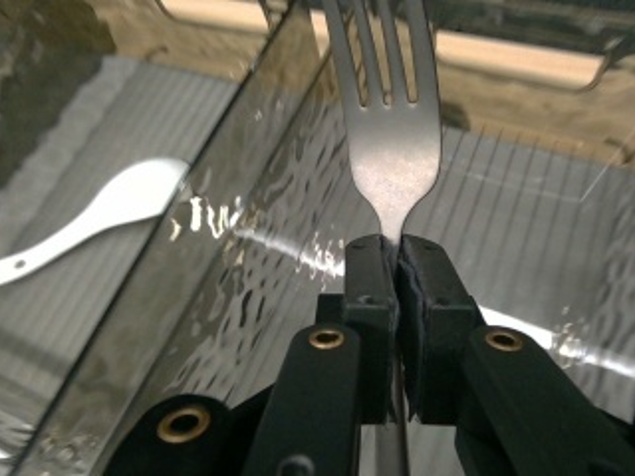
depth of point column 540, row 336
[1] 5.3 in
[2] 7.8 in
[2]
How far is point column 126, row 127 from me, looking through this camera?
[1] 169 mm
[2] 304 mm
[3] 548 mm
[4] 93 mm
[2]
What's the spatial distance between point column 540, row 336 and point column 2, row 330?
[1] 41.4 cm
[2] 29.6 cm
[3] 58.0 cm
[2]
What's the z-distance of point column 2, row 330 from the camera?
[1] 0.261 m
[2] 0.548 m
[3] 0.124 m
[1]
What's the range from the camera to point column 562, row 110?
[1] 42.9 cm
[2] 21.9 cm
[2]
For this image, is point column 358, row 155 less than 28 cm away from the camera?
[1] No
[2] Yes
[2]
